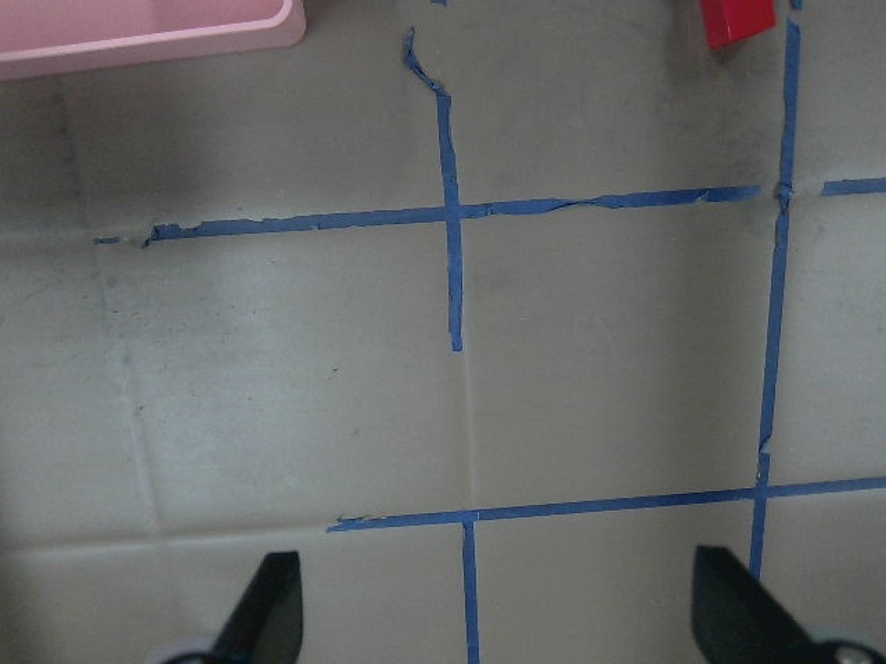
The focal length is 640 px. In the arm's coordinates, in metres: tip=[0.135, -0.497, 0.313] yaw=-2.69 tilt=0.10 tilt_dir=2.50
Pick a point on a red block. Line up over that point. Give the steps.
Red block: pixel (730, 20)
Where the gripper would land: (445, 331)
Offset right in the image: about 0.180 m
Offset up in the image: about 0.199 m
Image right, in the arm's axes = (cos(yaw), sin(yaw)) = (cos(-2.69), sin(-2.69)) = (-0.900, -0.436)
Image up, in the arm's axes = (-sin(yaw), cos(yaw)) = (0.436, -0.900)
Move = offset right * image right + offset up * image up = 0.180 * (-0.900, -0.436) + 0.199 * (0.436, -0.900) = (-0.075, -0.258) m
Target = tip + move = (0.135, -0.497) + (-0.075, -0.258) = (0.060, -0.755) m
Distance to move = sqrt((-0.075)^2 + (-0.258)^2) = 0.269 m
Lined up already (within 0.02 m)? 0.269 >= 0.02, so no
